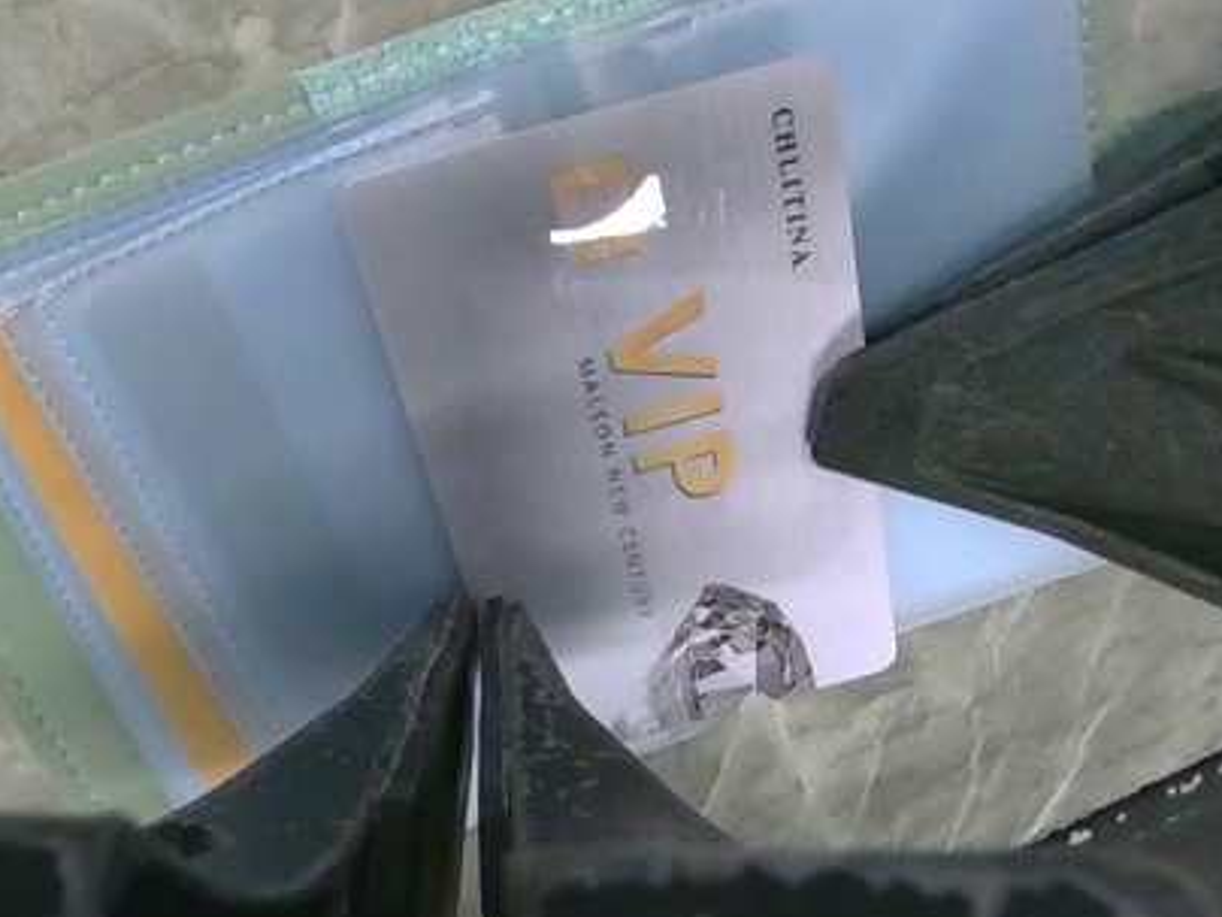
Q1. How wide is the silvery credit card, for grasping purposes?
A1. 2.0 inches.

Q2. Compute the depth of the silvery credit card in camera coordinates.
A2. 5.4 inches.

